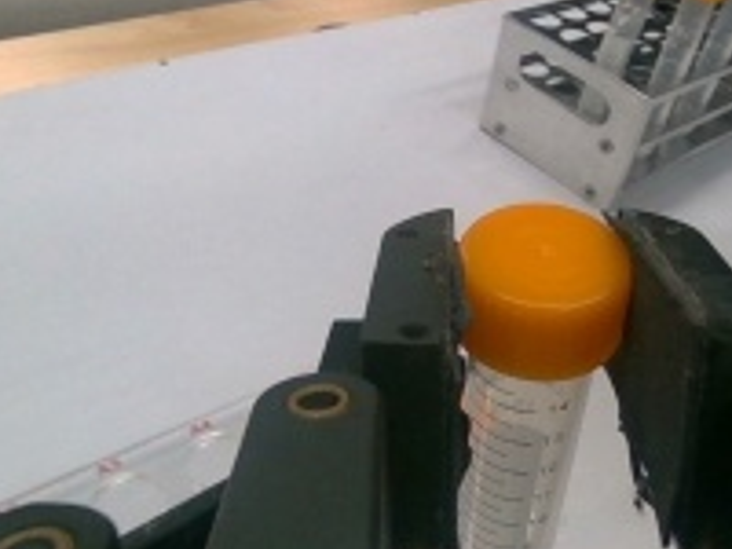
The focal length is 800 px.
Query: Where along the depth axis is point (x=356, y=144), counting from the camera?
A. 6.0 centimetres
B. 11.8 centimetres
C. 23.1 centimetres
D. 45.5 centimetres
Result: D
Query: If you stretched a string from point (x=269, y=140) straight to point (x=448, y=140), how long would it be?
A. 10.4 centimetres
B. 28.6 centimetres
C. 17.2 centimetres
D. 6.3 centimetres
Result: A
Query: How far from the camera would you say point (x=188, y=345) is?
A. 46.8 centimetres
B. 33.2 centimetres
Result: B
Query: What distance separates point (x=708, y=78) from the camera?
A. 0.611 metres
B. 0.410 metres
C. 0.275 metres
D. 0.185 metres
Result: B
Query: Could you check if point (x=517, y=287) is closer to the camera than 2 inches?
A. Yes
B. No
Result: B
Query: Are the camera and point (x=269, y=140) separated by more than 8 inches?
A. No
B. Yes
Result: B
